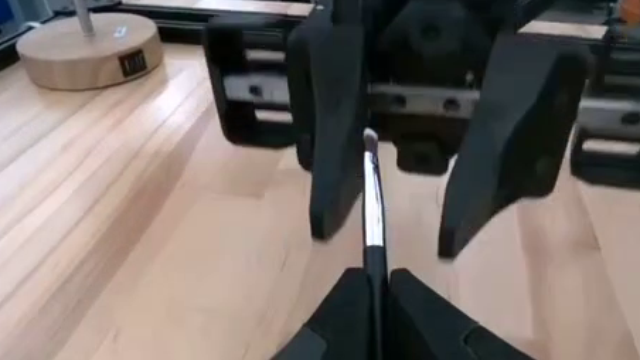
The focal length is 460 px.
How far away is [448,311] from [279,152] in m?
0.31

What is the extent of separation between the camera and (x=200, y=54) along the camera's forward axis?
541mm

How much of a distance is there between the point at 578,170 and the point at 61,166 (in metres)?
0.36

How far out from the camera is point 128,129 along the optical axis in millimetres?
409

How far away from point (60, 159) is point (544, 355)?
0.37 meters

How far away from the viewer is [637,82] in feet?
0.49

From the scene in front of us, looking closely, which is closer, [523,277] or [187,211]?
[523,277]

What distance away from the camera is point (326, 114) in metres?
0.14

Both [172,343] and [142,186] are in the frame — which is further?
[142,186]

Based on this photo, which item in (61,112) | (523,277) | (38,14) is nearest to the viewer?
(523,277)

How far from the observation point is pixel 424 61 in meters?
0.17

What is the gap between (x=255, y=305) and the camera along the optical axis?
0.26 meters

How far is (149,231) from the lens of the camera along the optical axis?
1.000ft

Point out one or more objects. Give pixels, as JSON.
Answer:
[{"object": "slim dark makeup brush", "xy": [373, 210]}]

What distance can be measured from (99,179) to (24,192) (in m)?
0.05

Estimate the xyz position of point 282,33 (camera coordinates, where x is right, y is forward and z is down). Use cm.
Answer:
(-1.4, 17.5, -5.4)

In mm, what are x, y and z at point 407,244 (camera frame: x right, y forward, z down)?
(56, 293, 42)

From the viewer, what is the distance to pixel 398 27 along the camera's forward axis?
169mm
